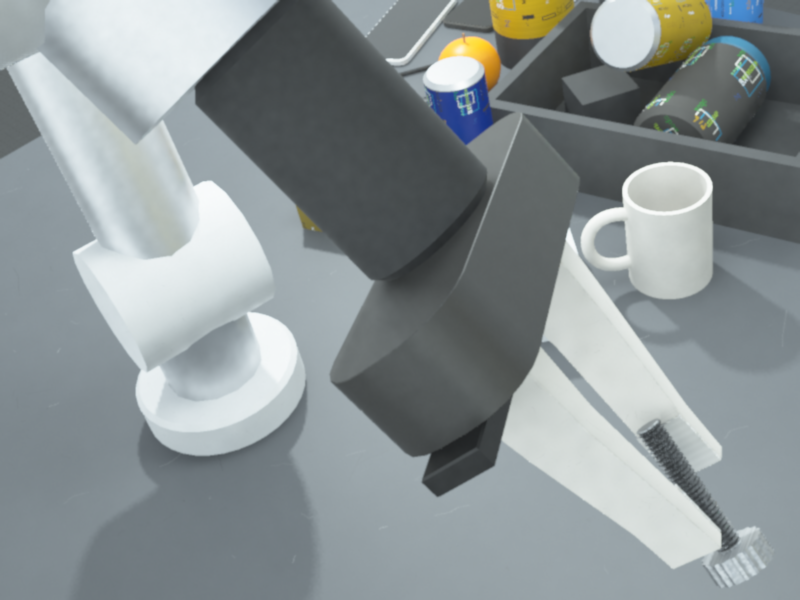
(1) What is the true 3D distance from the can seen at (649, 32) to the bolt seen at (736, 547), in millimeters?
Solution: 692 millimetres.
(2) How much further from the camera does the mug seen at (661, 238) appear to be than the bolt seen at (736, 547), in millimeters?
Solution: 514 millimetres.
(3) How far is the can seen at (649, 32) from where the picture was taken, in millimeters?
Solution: 918 millimetres.
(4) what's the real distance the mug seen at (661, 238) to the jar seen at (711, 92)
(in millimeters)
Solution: 180 millimetres.
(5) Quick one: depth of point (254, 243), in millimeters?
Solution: 762 millimetres.
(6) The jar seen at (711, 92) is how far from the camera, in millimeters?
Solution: 922 millimetres.
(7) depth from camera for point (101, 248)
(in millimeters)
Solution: 748 millimetres.
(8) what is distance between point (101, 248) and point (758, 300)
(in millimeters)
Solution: 494 millimetres.
